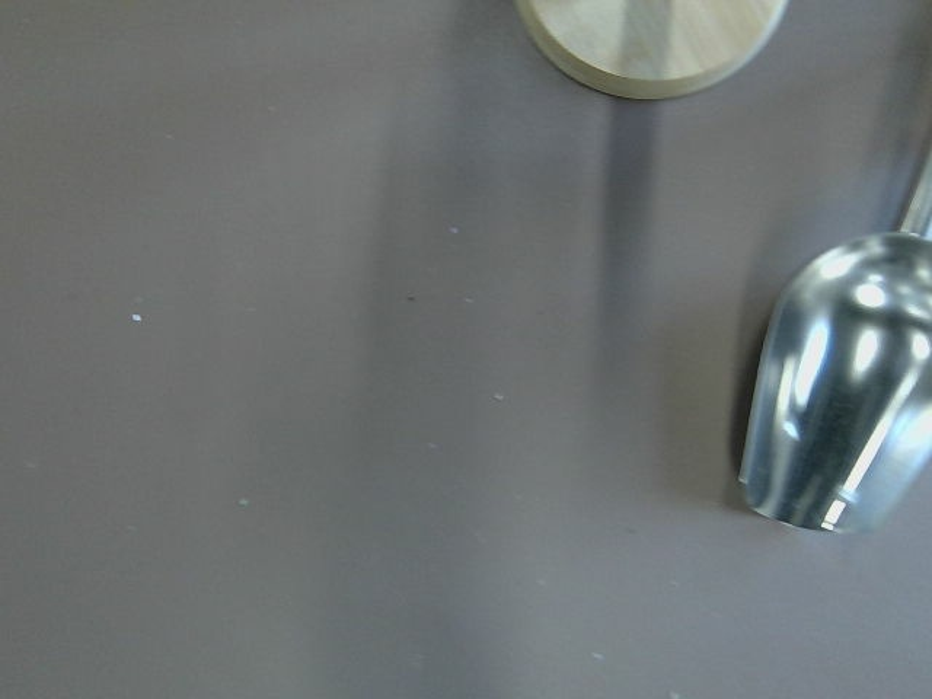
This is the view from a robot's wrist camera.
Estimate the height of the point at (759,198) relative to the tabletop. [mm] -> 0
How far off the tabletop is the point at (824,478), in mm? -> 17
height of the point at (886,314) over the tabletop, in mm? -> 28
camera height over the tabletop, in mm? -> 355
